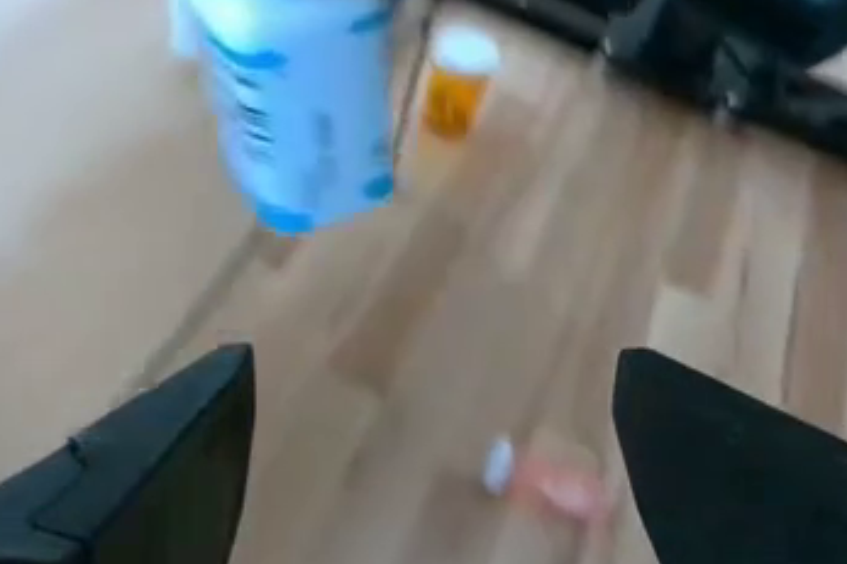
If the white bottle near [294, 30] swapped spots with whatever lies at the centre of the frame, would the centre item head left or right?
left
Swinging the camera to the right, is the white bottle near [294, 30] lost from view earlier or later than the middle of the current shot?
earlier
